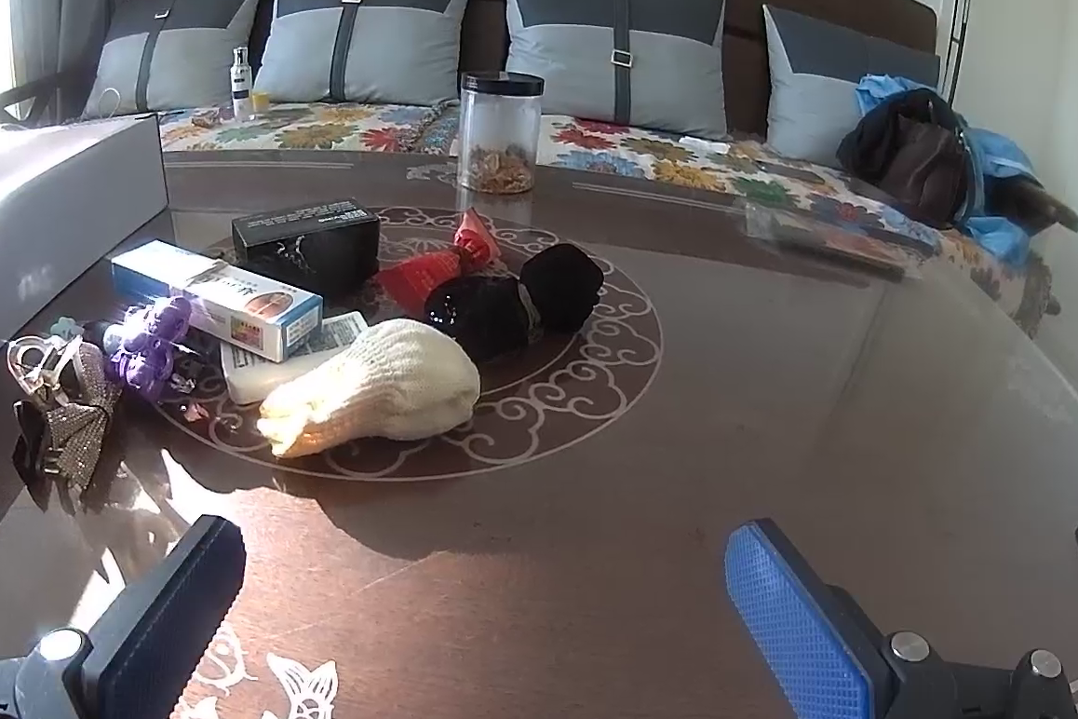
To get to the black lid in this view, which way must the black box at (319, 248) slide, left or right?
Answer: Right.
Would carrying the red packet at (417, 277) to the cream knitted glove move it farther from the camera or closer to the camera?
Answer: Closer.
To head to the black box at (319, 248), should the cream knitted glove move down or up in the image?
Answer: Up.
